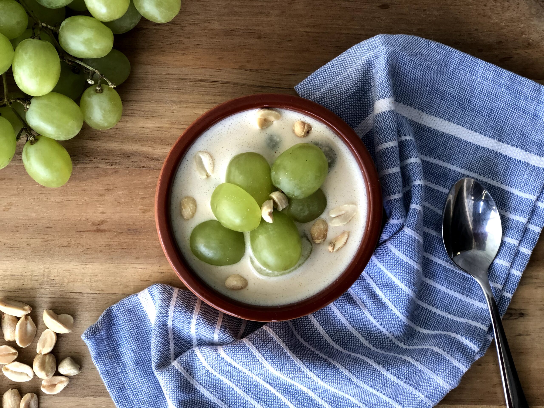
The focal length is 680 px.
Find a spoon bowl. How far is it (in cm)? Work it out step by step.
Position in the image: (471, 227)
Opposite edges: (467, 178), (476, 272)
Apparent size = √((476 − 467)² + (272 − 178)²) = 94 px
Actual size ≈ 5.0 cm
Distance from the camera = focal length × actual size / apparent size = 680 × 5.0 / 94 = 36.2 cm
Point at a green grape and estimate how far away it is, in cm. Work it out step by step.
Position in the image: (276, 243)
Opposite edges: (273, 211), (279, 271)
Apparent size = √((279 − 273)² + (271 − 211)²) = 60 px
Actual size ≈ 2.8 cm
Distance from the camera = focal length × actual size / apparent size = 680 × 2.8 / 60 = 31.7 cm
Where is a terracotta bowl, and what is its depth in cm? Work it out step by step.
Position in the image: (223, 299)
Opposite edges: (179, 278), (356, 136)
Apparent size = √((356 − 179)² + (278 − 136)²) = 227 px
Actual size ≈ 10.8 cm
Distance from the camera = focal length × actual size / apparent size = 680 × 10.8 / 227 = 32.4 cm
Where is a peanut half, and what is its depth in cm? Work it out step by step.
Position in the image: (25, 331)
Opposite edges: (23, 346), (27, 315)
Apparent size = √((27 − 23)² + (346 − 315)²) = 31 px
Actual size ≈ 1.7 cm
Distance from the camera = focal length × actual size / apparent size = 680 × 1.7 / 31 = 37.3 cm
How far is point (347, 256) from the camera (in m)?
0.331
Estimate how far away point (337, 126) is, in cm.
32.5
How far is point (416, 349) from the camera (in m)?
0.357
